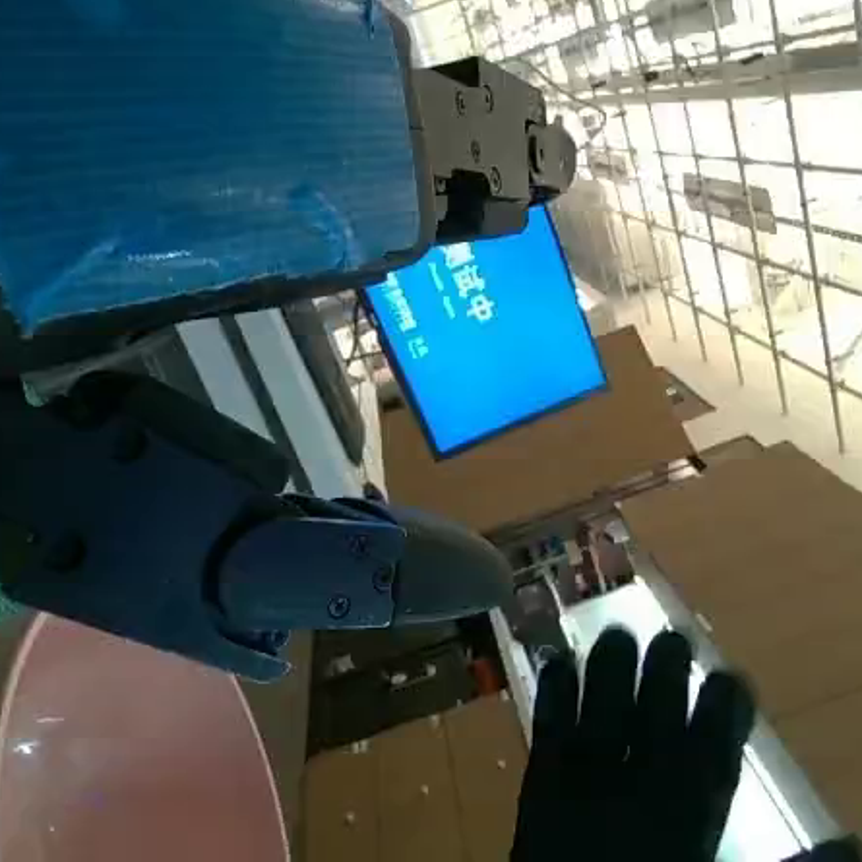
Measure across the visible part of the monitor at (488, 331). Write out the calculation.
Real size ≈ 33.4 cm
Edges: (396, 371), (575, 294)
Apparent size = √((575 − 396)² + (371 − 294)²) = 195 px
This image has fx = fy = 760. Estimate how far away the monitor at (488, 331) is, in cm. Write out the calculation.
Depth = focal length × real size ÷ apparent size = 760 × 33.4 ÷ 195 = 130.2 cm
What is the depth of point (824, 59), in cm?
308.1
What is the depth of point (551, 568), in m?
3.43
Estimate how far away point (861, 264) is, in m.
3.35
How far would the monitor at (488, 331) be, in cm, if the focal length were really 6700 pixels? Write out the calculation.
Depth = focal length × real size ÷ apparent size = 6700 × 33.4 ÷ 195 = 1147.6 cm
